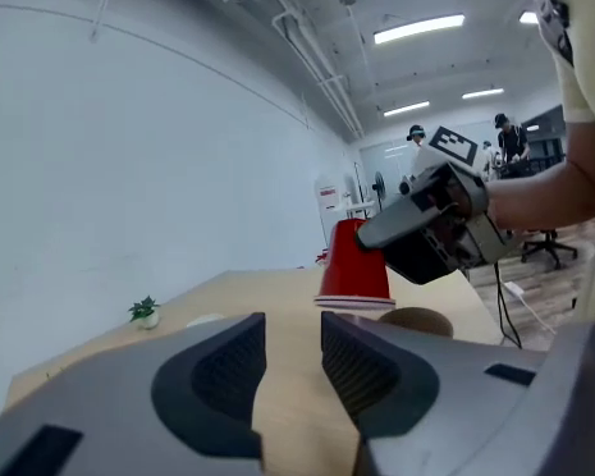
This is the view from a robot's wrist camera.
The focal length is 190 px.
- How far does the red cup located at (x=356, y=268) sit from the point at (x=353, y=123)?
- 5.155 m
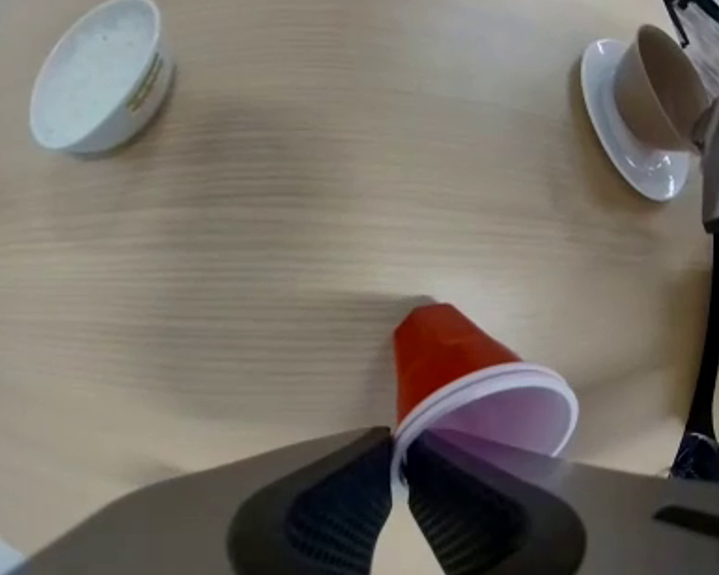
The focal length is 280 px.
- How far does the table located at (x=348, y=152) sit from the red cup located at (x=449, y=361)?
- 0.128 m
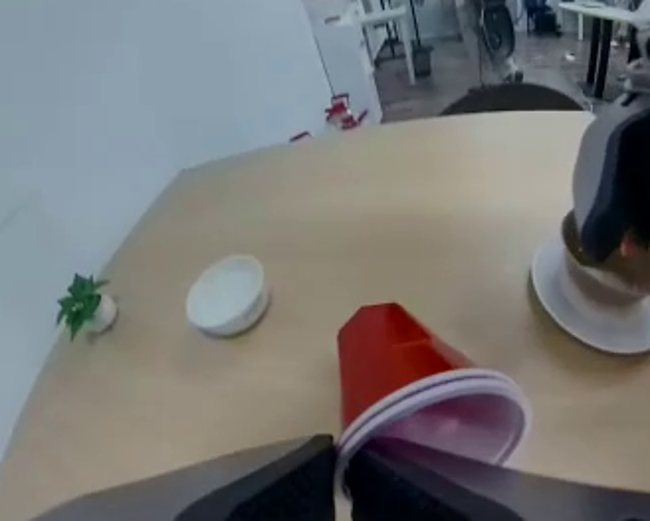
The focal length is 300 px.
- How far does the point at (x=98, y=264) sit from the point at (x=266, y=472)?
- 0.732 m
